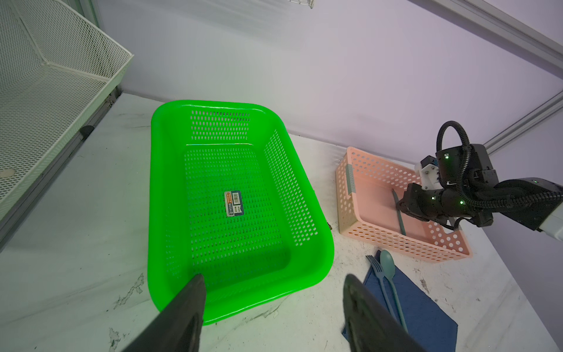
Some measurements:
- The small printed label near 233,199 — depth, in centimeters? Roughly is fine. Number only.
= 42
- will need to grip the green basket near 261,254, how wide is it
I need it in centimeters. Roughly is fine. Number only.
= 27
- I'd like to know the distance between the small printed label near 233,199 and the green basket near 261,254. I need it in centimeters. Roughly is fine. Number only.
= 12
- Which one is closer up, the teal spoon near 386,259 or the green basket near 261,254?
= green basket
